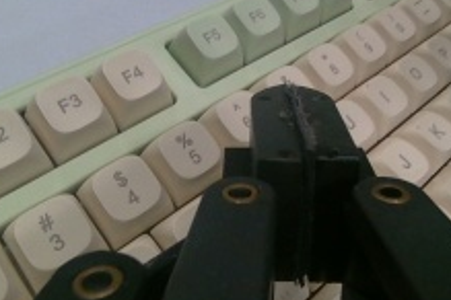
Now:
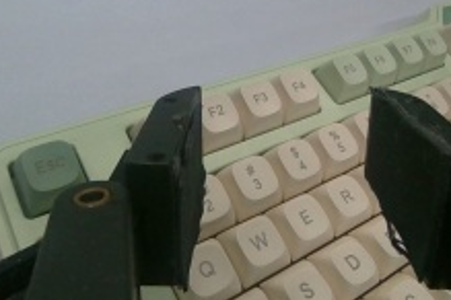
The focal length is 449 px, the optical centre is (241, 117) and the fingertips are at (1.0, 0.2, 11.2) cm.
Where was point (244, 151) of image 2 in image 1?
[56, 182]
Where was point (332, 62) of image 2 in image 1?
[185, 31]
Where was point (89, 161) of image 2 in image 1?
out of view
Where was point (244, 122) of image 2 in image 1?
[46, 142]
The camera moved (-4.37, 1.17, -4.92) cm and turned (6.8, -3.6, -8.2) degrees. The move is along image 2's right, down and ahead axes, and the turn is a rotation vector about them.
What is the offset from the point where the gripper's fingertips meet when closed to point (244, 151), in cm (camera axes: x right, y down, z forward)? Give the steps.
In image 1: (56, 182)
Lens distortion: small
Without the rotation = (56, 182) rotated by (-6.8, 3.6, 8.2) degrees = (74, 210)
Shift in x = 74 − 244 = -170 px
Pixels from centre = 74 − 241 = -167 px
Depth = (focal length × move right − pixels from centre × move ahead) ÷ shift = (449 × (-4.37) − (-167) × (-4.92)) ÷ (-170) = (-1962.13 − 821.64) ÷ (-170) = -2783.77 ÷ (-170) = 16.4 cm
Right of the camera = (x − centre x) × depth ÷ focal length = (244 − 241) × 16.4 ÷ 449 = 0.1 cm
Down from the camera = (y − centre y) × depth ÷ focal length = (151 − 117) × 16.4 ÷ 449 = 1.2 cm
Offset = (right, down, depth) − fingertips = (0.1, 1.2, 16.4) − (1.0, 0.2, 11.2) = (-0.9, 1.0, 5.2) cm
Would closing now pinch that exact spot? no
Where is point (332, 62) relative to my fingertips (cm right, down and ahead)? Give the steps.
In image 1: (185, 31)
Lens distortion: small
Without the rotation = (185, 31) rotated by (-6.8, 3.6, 8.2) degrees = (223, 80)
Shift in x = 223 − 332 = -109 px
Pixels from centre = 223 − 241 = -18 px
Depth = (focal length × move right − pixels from centre × move ahead) ÷ shift = (449 × (-4.37) − (-18) × (-4.92)) ÷ (-109) = (-1962.13 − 88.56) ÷ (-109) = -2050.69 ÷ (-109) = 18.8 cm
Right of the camera = (x − centre x) × depth ÷ focal length = (332 − 241) × 18.8 ÷ 449 = 3.8 cm
Down from the camera = (y − centre y) × depth ÷ focal length = (62 − 117) × 18.8 ÷ 449 = -2.3 cm
Offset = (right, down, depth) − fingertips = (3.8, -2.3, 18.8) − (1.0, 0.2, 11.2) = (2.8, -2.5, 7.6) cm
Would closing now pinch that exact spot? no
